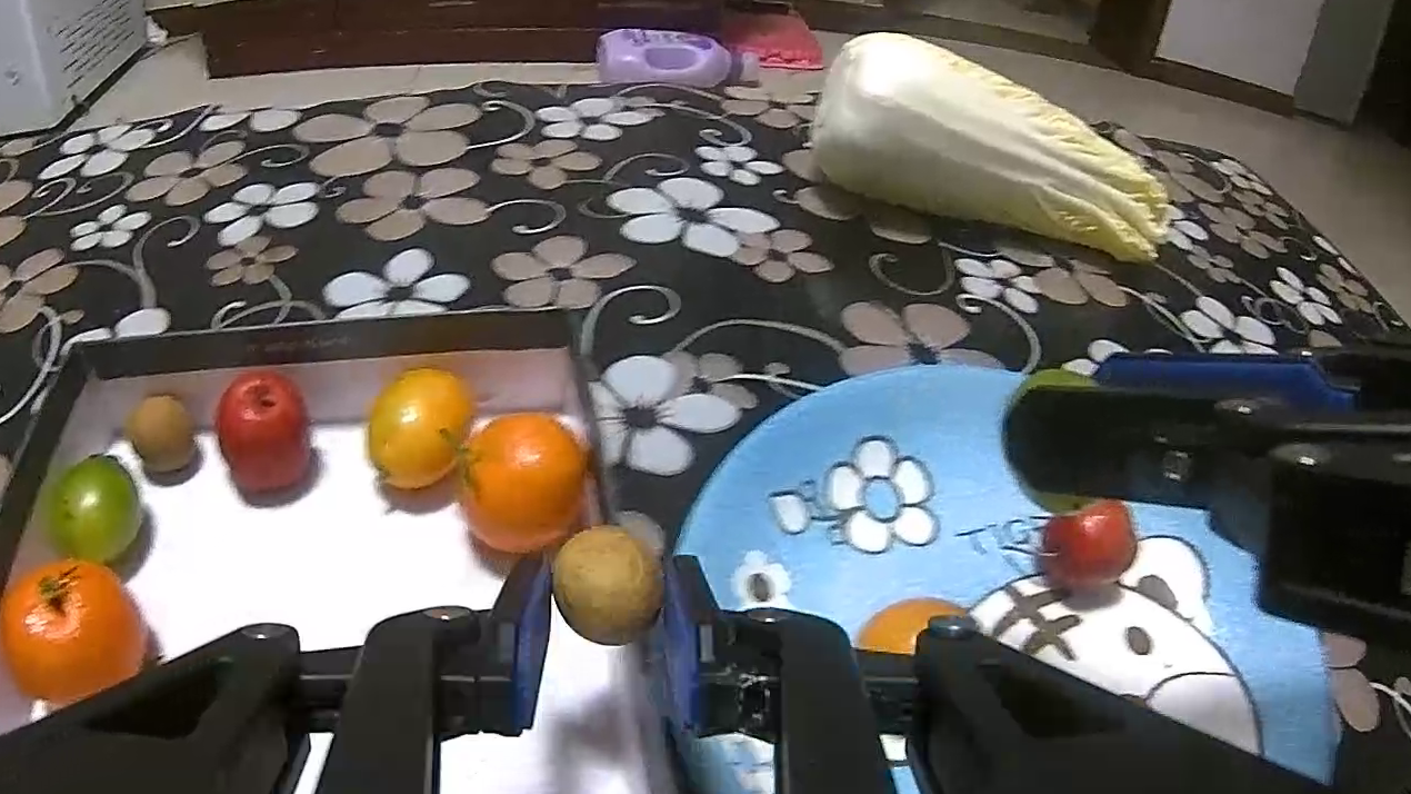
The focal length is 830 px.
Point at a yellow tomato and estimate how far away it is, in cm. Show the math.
Location: (421, 414)
Edge pixels: (397, 487), (436, 370)
Apparent size = sqrt((436 - 397)^2 + (487 - 370)^2) = 123 px
Physical size ≈ 3.7 cm
Depth = focal length * physical size / apparent size = 830 * 3.7 / 123 = 25.0 cm
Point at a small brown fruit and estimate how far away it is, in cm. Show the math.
Location: (607, 575)
Edge pixels: (607, 526), (607, 644)
Apparent size = 644 - 526 = 118 px
Physical size ≈ 2.2 cm
Depth = focal length * physical size / apparent size = 830 * 2.2 / 118 = 15.5 cm
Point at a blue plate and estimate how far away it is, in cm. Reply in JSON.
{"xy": [878, 494], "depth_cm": 25.3}
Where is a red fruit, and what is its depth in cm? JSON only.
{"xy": [261, 414], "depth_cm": 23.5}
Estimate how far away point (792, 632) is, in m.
0.101
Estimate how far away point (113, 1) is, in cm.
160.6
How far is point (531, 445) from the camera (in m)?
0.224
